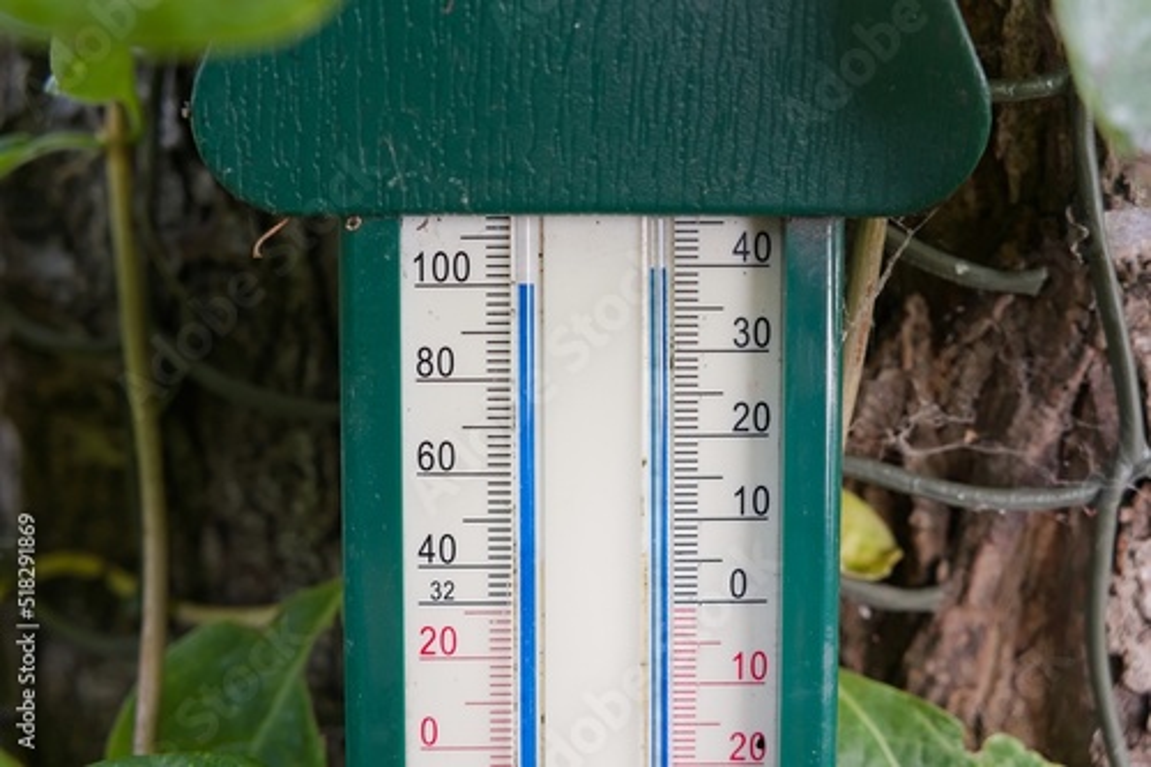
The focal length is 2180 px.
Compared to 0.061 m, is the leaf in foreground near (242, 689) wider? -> no
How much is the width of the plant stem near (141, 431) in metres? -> about 0.004 m
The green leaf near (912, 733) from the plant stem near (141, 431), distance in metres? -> about 0.131 m
